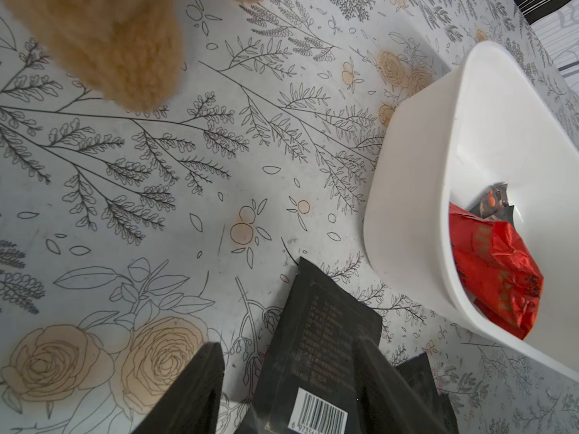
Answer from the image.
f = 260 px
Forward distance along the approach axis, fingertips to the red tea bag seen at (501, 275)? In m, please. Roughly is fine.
0.08
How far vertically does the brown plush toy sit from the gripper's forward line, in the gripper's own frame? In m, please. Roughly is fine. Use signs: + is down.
-0.10
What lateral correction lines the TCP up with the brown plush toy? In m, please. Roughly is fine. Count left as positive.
0.05
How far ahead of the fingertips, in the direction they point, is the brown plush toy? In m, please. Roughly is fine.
0.03
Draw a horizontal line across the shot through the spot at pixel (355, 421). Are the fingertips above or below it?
above
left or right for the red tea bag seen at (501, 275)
right
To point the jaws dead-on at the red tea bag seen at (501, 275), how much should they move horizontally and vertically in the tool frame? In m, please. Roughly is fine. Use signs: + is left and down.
(-0.15, 0.04)
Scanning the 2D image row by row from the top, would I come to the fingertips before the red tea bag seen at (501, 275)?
no
